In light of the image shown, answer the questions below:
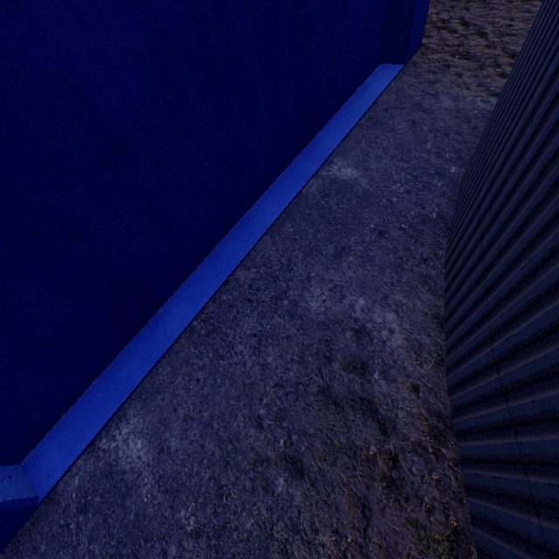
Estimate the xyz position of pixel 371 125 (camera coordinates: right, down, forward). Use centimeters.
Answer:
(169, -283, 514)

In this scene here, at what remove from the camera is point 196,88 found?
286 cm

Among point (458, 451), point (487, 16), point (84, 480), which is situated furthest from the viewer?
point (487, 16)

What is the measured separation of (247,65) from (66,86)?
2025 mm

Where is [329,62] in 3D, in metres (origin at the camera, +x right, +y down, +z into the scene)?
(0.82, -3.56, 4.58)

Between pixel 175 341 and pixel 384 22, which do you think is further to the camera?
pixel 384 22

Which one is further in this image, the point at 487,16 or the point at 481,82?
the point at 487,16

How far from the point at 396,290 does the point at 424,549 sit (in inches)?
90.7

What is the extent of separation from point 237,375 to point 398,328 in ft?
6.13

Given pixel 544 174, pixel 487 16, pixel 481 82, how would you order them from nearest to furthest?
1. pixel 544 174
2. pixel 481 82
3. pixel 487 16

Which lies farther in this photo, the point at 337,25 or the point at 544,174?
the point at 337,25

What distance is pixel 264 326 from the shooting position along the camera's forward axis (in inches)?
133

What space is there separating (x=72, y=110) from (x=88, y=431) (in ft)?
10.2

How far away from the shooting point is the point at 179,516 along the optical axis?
8.32 feet

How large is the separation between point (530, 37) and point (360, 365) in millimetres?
3411

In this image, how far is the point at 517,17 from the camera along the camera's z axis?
633 centimetres

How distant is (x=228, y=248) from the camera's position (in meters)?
4.08

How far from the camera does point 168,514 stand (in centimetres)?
256

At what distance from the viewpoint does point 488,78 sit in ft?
17.4

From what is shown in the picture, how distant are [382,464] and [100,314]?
3.16 metres

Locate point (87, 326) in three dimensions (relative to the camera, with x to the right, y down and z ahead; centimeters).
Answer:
(-202, 49, 295)

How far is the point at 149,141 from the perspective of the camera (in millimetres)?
2695

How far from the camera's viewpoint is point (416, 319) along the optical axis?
10.2 feet
